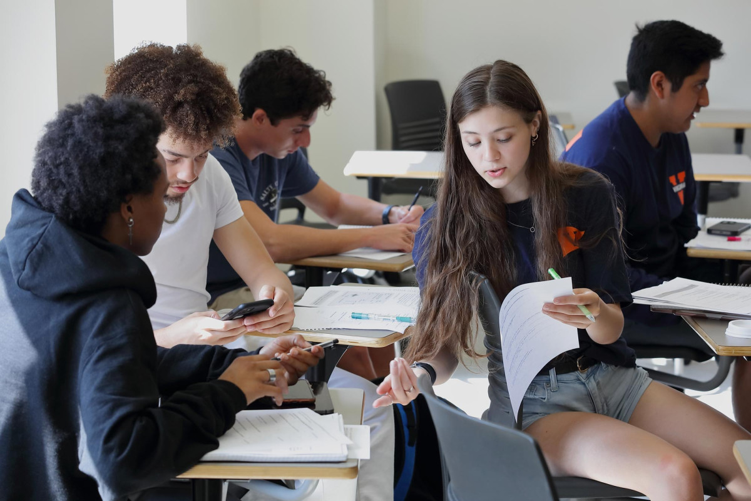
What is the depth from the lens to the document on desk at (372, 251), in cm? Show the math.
Edge pixels: (338, 227), (402, 253)
Real span across the line of sight ≈ 16.8 cm
Span in the image = sqrt((402 - 338)^2 + (253 - 227)^2) = 69 px
Focal length ≈ 1590 px
Distance from the camera = focal length * real span / span in the image = 1590 * 16.8 / 69 = 387.1 cm
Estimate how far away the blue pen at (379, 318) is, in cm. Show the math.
Edge pixels: (351, 315), (414, 320)
Real span across the line of sight ≈ 13.0 cm
Span in the image = sqrt((414 - 351)^2 + (320 - 315)^2) = 63 px
Distance from the camera = focal length * real span / span in the image = 1590 * 13.0 / 63 = 328.1 cm
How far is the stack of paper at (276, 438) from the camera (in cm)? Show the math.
Edge pixels: (202, 457), (349, 456)
Real span across the line of sight ≈ 24.0 cm
Span in the image = sqrt((349 - 202)^2 + (457 - 456)^2) = 147 px
Distance from the camera = focal length * real span / span in the image = 1590 * 24.0 / 147 = 259.6 cm
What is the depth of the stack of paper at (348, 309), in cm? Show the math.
Edge pixels: (294, 307), (418, 309)
Real span across the line of sight ≈ 25.7 cm
Span in the image = sqrt((418 - 294)^2 + (309 - 307)^2) = 124 px
Distance from the camera = focal length * real span / span in the image = 1590 * 25.7 / 124 = 329.5 cm
